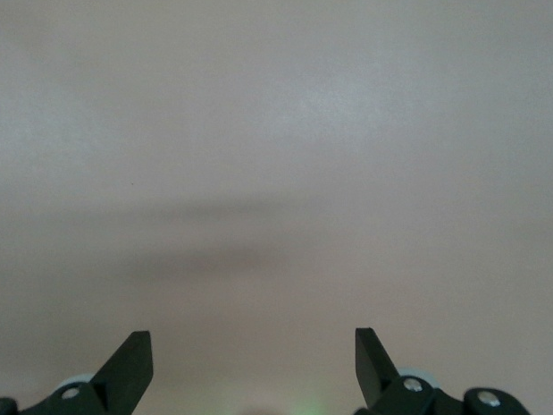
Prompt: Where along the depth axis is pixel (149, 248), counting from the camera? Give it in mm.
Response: about 642 mm

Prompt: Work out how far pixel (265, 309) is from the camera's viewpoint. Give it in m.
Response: about 0.658 m

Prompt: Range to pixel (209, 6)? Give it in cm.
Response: about 56.7 cm

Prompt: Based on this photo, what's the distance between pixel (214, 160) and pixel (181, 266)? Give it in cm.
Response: about 20.9 cm

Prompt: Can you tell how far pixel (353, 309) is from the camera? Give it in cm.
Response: about 65.5 cm

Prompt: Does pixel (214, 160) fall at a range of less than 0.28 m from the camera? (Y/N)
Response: N

